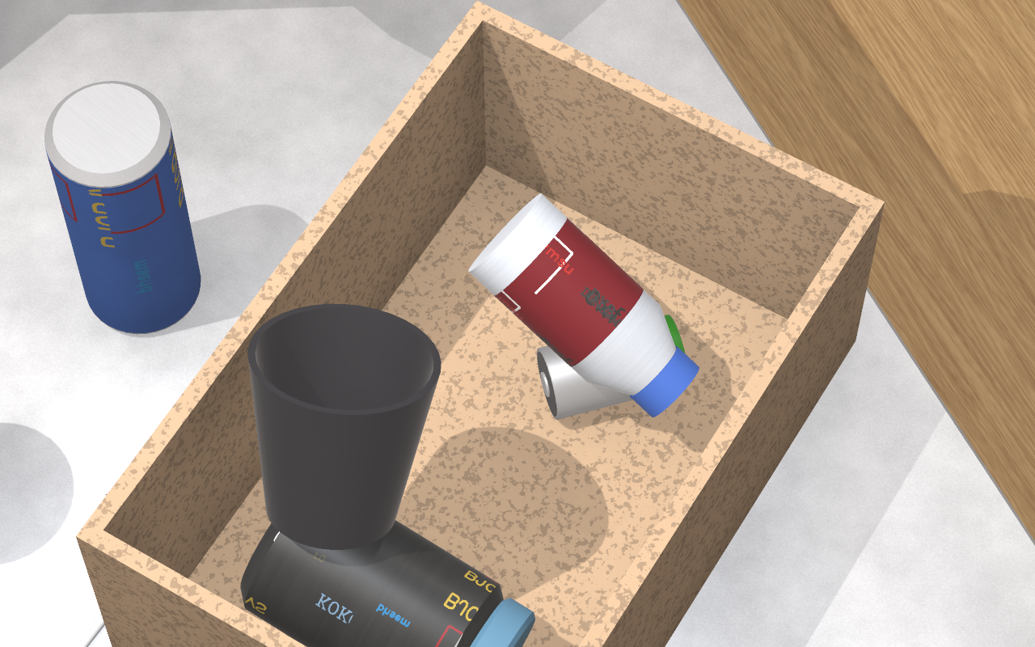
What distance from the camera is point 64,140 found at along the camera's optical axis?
46.58 inches

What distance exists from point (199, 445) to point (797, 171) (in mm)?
275

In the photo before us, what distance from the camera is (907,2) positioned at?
226.1 cm

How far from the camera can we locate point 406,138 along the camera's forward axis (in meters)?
1.21

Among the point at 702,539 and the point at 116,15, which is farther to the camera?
the point at 116,15

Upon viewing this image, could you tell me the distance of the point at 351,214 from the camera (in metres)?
1.20

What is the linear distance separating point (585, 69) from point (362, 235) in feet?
0.39

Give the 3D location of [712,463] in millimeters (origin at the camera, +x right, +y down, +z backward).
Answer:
(77, 56, -1124)

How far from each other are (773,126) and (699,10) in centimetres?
12.3

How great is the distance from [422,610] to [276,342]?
12.3 cm

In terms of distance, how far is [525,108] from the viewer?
1.27 meters

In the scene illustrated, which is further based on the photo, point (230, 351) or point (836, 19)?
point (836, 19)

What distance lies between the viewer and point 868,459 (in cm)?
125.9

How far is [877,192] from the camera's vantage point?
2.17 metres

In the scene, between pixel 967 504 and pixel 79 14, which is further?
pixel 79 14

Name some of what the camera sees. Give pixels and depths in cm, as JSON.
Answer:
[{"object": "bottle", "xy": [584, 306], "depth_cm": 119.8}, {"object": "can", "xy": [124, 205], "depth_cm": 119.1}]

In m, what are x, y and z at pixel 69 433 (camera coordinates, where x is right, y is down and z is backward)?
(-0.200, 0.049, -1.266)

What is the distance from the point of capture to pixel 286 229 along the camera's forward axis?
1.32m
